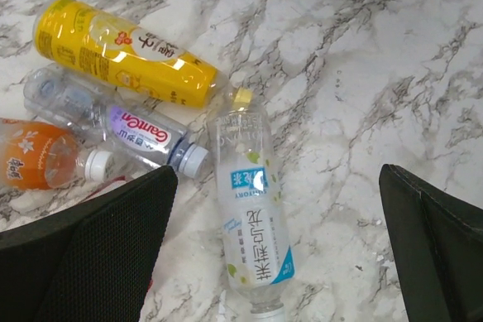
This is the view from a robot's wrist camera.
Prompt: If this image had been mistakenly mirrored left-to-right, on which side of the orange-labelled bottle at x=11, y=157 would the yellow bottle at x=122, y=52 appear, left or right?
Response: left

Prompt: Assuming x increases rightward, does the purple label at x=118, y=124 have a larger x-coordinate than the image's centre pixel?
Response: no

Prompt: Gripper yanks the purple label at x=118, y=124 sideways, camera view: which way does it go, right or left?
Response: right

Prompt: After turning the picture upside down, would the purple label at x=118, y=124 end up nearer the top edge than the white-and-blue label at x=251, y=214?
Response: no

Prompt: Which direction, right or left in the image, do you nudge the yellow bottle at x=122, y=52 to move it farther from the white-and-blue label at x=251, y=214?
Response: left

